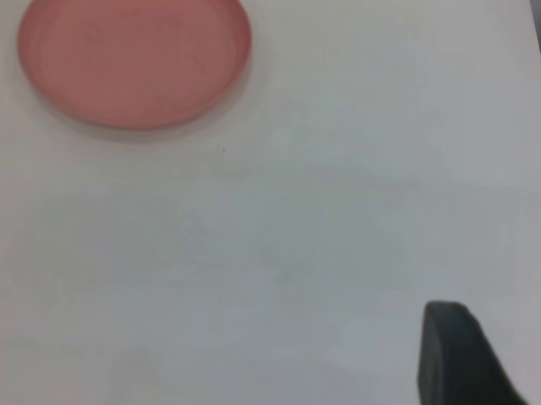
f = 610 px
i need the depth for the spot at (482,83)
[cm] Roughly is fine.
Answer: 57 centimeters.
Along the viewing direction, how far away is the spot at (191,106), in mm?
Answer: Its depth is about 522 millimeters.
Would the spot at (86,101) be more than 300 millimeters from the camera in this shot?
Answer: Yes.
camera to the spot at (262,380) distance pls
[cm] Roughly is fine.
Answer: Maybe 42 centimeters.
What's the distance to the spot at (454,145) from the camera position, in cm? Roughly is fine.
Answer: The depth is 53 centimeters.
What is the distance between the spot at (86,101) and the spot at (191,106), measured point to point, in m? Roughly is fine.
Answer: roughly 0.09 meters
